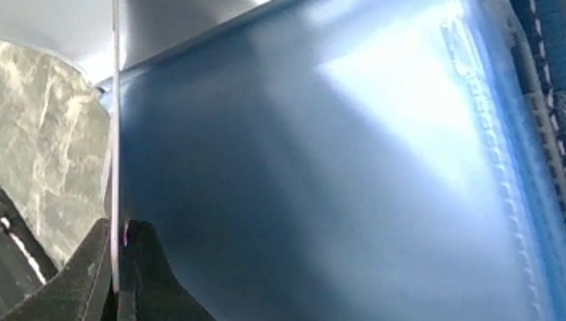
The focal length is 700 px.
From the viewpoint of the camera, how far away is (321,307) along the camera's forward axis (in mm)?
120

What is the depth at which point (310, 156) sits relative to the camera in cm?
11.4

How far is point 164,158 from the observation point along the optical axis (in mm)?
138

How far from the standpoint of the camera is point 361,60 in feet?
0.338

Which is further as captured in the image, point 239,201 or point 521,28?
point 239,201

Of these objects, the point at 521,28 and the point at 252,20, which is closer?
the point at 521,28

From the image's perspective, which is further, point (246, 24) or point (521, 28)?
point (246, 24)

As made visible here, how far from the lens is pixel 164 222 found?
5.60 inches

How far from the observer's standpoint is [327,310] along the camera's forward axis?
119mm

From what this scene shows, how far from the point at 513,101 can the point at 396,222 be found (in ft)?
0.081

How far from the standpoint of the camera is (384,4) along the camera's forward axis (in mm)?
99

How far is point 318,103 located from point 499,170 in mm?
29

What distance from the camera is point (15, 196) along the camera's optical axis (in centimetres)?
22.5

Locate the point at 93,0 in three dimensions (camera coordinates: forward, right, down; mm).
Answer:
(134, -38, -32)

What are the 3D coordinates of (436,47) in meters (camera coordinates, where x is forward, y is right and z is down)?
(0.095, 0.019, -0.015)

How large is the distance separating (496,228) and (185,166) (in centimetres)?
6.0

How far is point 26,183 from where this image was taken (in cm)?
21.6

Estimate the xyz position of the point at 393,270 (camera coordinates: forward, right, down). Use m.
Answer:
(0.108, 0.016, 0.016)

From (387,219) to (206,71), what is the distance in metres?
0.042

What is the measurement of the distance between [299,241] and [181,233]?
1.20 inches

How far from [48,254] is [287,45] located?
0.461ft
